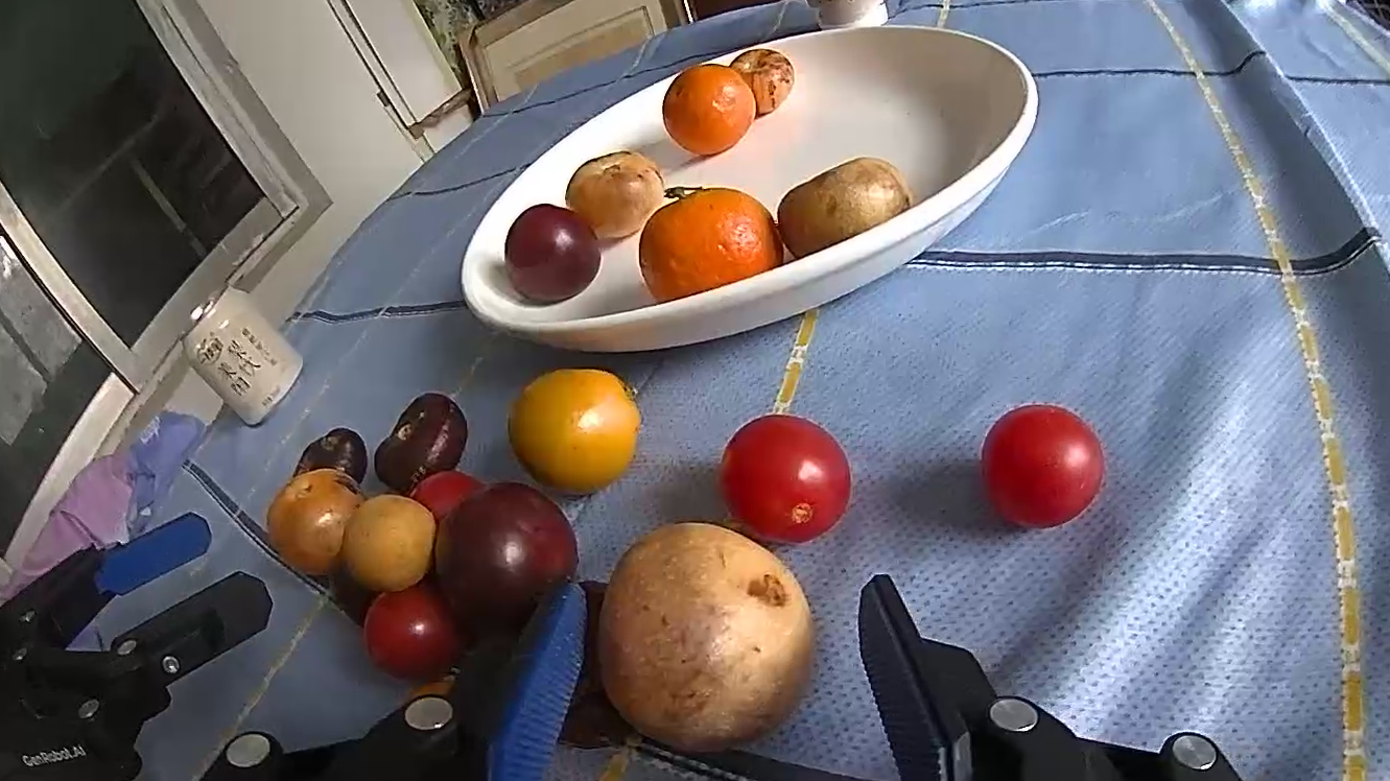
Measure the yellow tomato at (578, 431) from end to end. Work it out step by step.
Real size ≈ 3.8 cm
Edge pixels: (507, 428), (636, 434)
Size in the image = √((636 - 507)² + (434 - 428)²) = 129 px
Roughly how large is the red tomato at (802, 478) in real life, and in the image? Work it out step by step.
Real size ≈ 3.0 cm
Edge pixels: (720, 478), (850, 478)
Size in the image = 850 - 720 = 130 px
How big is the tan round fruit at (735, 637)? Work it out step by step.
Real size ≈ 4.1 cm
Edge pixels: (597, 637), (813, 637)
Size in the image = 813 - 597 = 216 px
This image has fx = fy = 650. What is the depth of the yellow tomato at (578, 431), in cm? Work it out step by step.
Depth = focal length × real size / size in the image = 650 × 3.8 / 129 = 19.1 cm
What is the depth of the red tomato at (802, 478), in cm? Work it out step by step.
Depth = focal length × real size / size in the image = 650 × 3.0 / 130 = 15.0 cm
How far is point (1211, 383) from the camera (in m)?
0.133
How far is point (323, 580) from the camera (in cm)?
22.5
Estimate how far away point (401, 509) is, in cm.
15.7
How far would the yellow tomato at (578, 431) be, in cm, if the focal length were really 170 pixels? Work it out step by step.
Depth = focal length × real size / size in the image = 170 × 3.8 / 129 = 5.0 cm
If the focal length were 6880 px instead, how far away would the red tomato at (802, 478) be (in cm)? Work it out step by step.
Depth = focal length × real size / size in the image = 6880 × 3.0 / 130 = 158.8 cm
